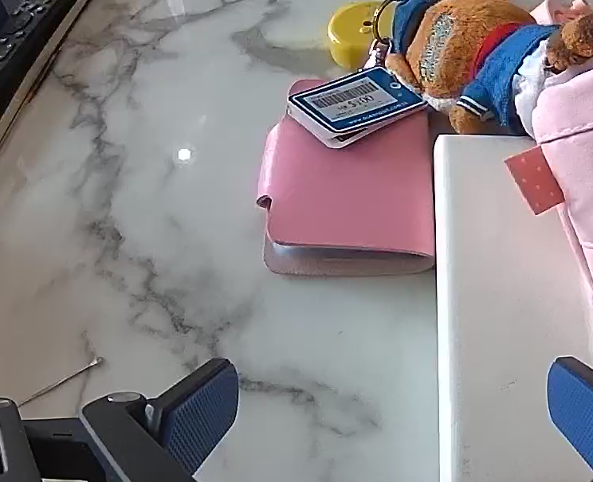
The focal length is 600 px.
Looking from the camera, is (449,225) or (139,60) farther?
(139,60)

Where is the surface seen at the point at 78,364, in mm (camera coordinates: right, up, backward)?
(-100, -55, -254)

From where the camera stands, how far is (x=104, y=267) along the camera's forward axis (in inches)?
11.07

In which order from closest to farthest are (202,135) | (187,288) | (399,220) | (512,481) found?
(512,481)
(399,220)
(187,288)
(202,135)

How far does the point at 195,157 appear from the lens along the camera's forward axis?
31.0 centimetres

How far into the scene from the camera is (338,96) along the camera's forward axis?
27.5cm

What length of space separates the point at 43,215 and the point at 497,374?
0.246 m

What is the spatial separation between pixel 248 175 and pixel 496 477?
0.186 metres

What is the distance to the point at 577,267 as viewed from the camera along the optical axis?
0.205 meters

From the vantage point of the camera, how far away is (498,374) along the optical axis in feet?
0.622

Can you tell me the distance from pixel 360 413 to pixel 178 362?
80 mm

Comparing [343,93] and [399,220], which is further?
[343,93]

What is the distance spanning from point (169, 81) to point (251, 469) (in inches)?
9.25

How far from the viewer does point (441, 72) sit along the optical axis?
0.850ft

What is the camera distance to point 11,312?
276mm

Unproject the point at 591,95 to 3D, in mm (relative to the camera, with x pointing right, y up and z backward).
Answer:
(93, 47, -169)

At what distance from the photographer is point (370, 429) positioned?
0.709ft
